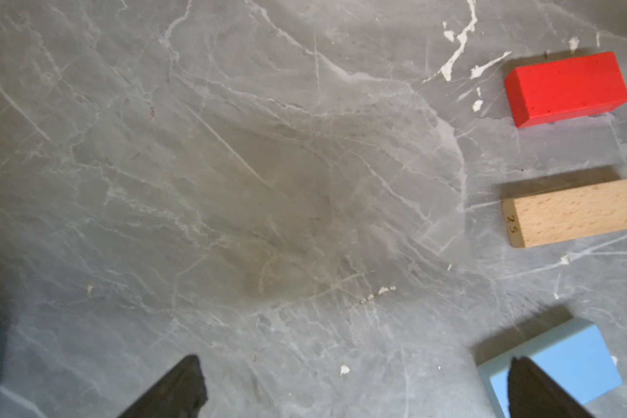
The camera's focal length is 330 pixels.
Are the gripper fingertips closer than 14 inches to the red rectangular block at column 579, row 86?
Answer: Yep.
To center the tan wood block at column 562, row 215 on the gripper's axis, what sideways and vertical motion is required?
Answer: 4.3 inches to the right; 0.0 inches up.
remaining end effector advance to the light-blue block at column 569, row 352?
Answer: 1.8 inches.
Tell me whether the jaws would still fall short of the tan wood block at column 562, row 215 once pushed 8 inches along their axis.
Answer: Nope.
What is the lateral distance, with direction, from the gripper tips to the light-blue block at column 569, row 352?
Answer: 4.1 inches to the right.
